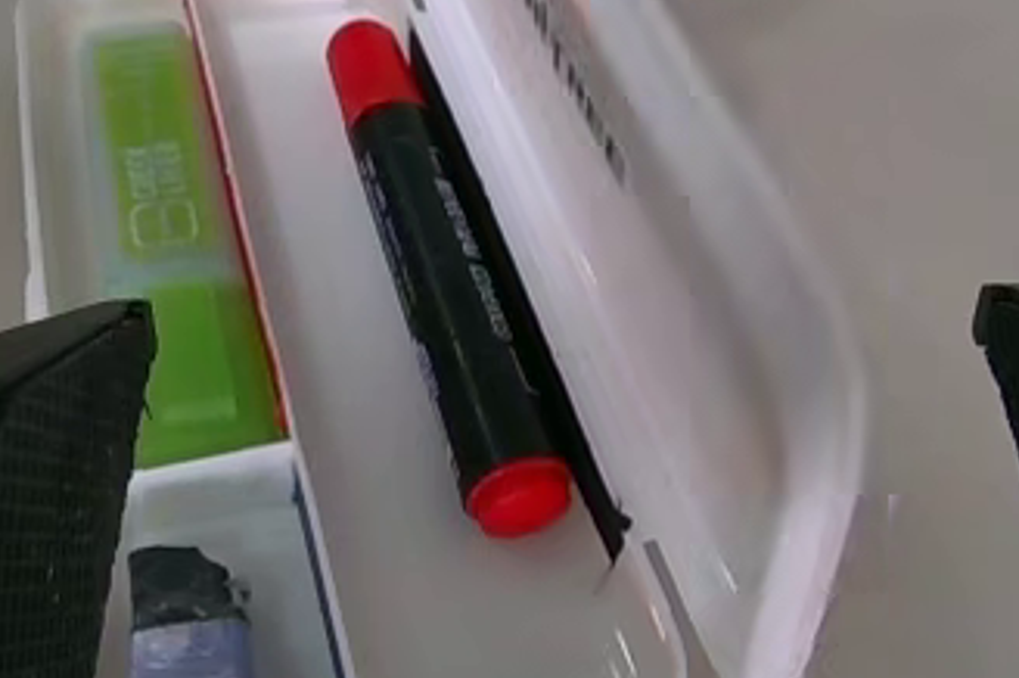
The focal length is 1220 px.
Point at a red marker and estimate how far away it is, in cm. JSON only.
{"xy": [514, 486], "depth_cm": 19.3}
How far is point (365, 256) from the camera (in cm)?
25.4
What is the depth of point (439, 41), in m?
0.268
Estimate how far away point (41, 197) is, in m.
0.248
